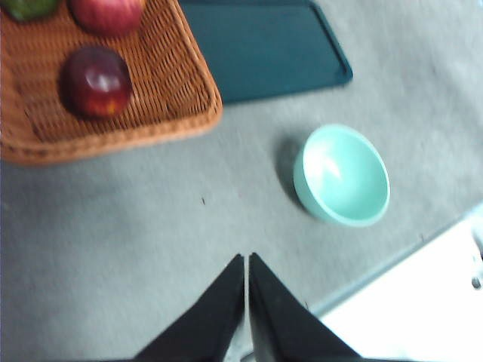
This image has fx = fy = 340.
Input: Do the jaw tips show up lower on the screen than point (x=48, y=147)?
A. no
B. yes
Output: B
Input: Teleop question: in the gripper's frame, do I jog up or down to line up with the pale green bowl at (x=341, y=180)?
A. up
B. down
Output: B
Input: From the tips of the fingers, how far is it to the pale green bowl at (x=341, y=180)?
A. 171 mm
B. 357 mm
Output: B
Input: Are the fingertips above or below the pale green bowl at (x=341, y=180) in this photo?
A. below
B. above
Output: A
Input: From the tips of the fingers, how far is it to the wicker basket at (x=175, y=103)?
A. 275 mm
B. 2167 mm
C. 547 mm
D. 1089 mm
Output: A
